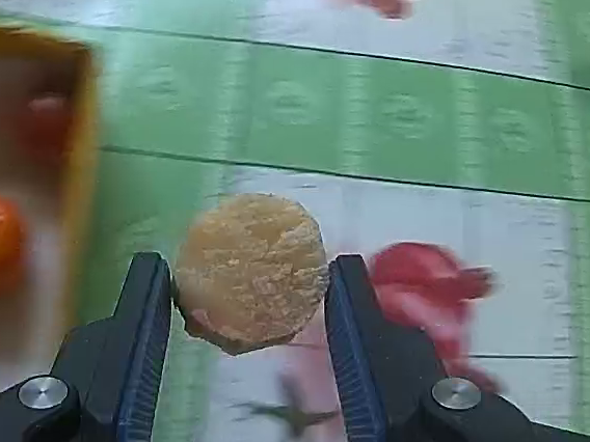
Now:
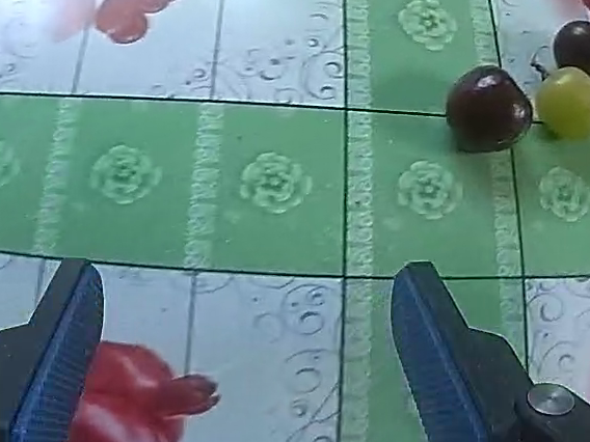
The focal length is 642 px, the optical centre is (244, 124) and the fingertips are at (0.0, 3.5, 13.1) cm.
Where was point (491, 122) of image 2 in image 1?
out of view
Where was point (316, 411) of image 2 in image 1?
[559, 295]
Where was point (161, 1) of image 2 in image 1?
out of view
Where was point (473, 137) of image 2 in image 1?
out of view
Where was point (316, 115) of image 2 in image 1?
[534, 85]
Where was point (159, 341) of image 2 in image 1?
[447, 242]
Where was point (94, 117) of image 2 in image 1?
[377, 72]
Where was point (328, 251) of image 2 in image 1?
[556, 181]
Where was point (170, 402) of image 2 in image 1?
[461, 288]
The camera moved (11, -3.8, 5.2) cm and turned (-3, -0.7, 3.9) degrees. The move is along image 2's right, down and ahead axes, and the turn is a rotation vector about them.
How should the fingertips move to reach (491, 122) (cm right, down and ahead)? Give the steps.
Match in image 1: out of view, so can't triangulate
Estimated depth ≈ 19.9 cm
Right of the camera ≈ 8.1 cm
Down from the camera ≈ 0.0 cm
Offset = (right, down, depth) - fingertips = (8.1, 0.0, 19.9) - (0.0, 3.5, 13.1) = (8.1, -3.5, 6.8) cm
Between the fingers? no
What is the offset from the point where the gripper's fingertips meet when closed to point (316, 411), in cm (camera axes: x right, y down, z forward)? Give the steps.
Match in image 1: (559, 295)
Lens distortion: too large to triangulate
Estimated depth ≈ 17.6 cm
Right of the camera ≈ 2.1 cm
Down from the camera ≈ 8.5 cm
Offset = (right, down, depth) - fingertips = (2.1, 8.5, 17.6) - (0.0, 3.5, 13.1) = (2.1, 5.0, 4.5) cm
Between the fingers? no
